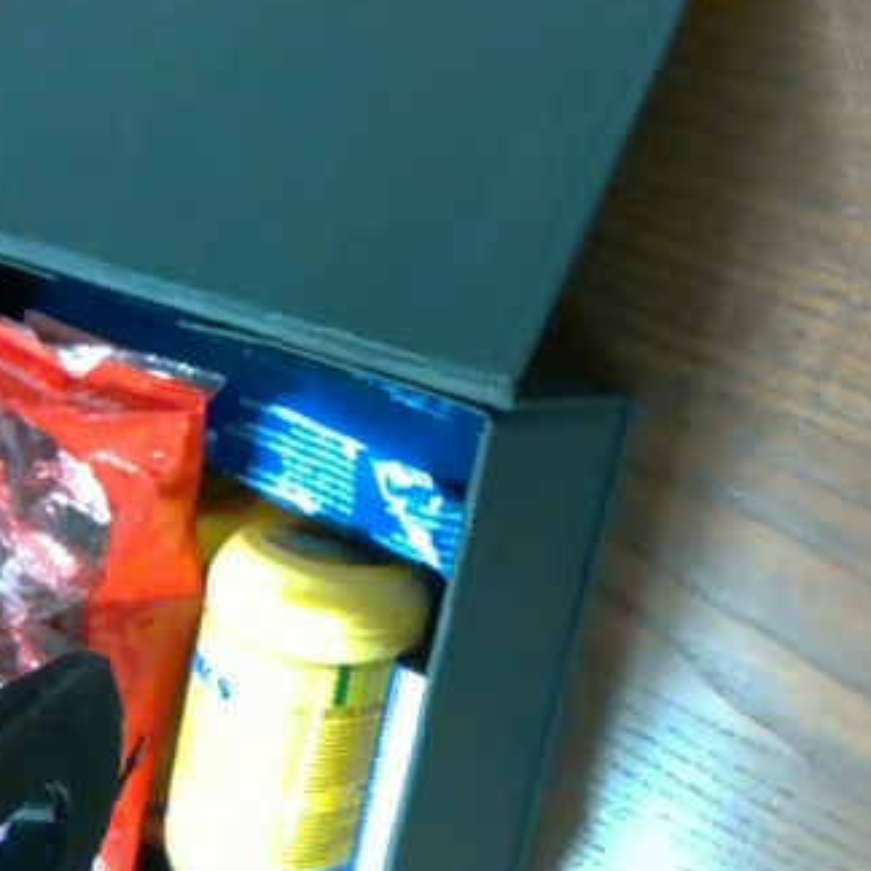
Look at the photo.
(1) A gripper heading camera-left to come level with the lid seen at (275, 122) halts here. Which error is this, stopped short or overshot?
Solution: stopped short
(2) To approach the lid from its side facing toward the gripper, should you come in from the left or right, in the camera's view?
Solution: right
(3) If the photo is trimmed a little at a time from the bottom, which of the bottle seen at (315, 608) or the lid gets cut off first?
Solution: the bottle
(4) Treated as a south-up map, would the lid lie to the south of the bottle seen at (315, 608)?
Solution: yes
